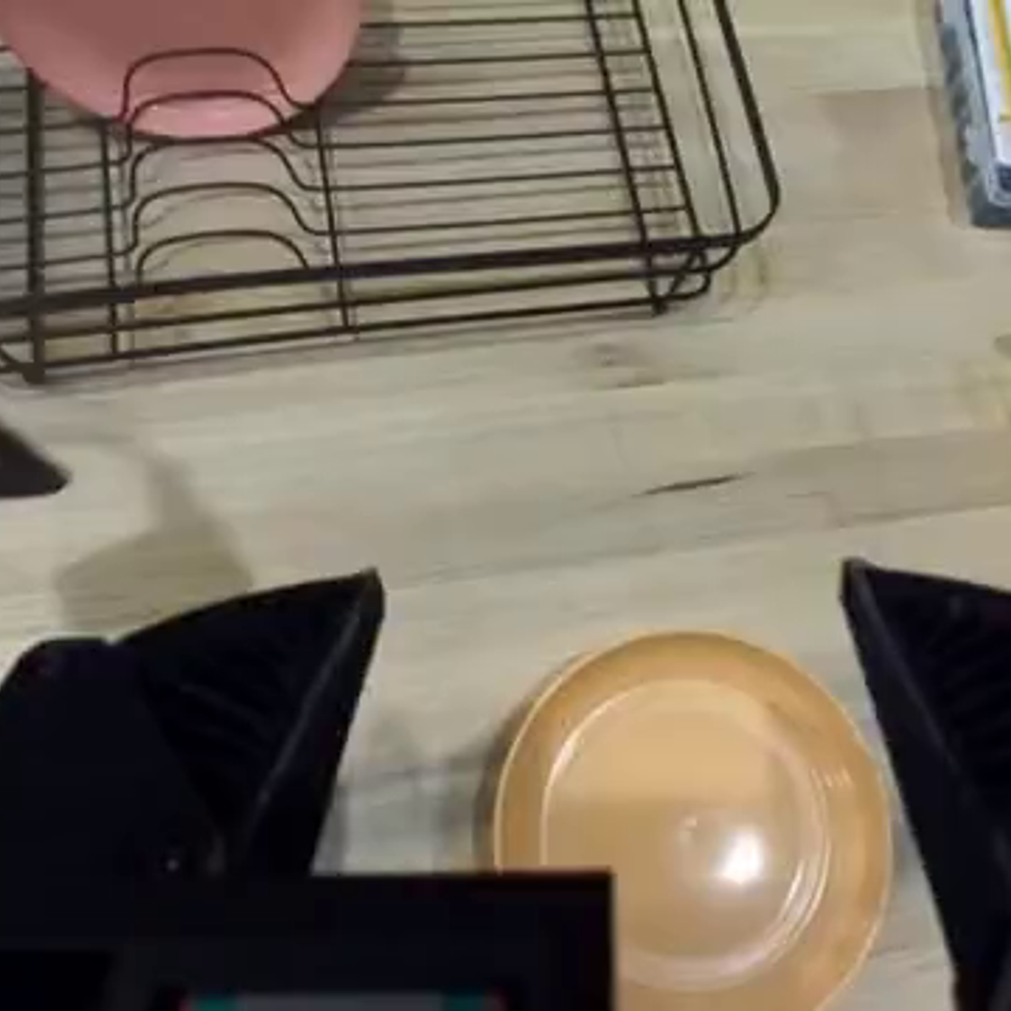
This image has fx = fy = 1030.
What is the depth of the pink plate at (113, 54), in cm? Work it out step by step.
Real size ≈ 15.1 cm
Edges: (29, 68), (341, 68)
Size in the image = 341 − 29 = 312 px
Depth = focal length × real size / size in the image = 1030 × 15.1 / 312 = 49.8 cm
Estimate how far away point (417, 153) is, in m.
0.575
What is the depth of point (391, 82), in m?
0.590
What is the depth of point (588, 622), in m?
0.497
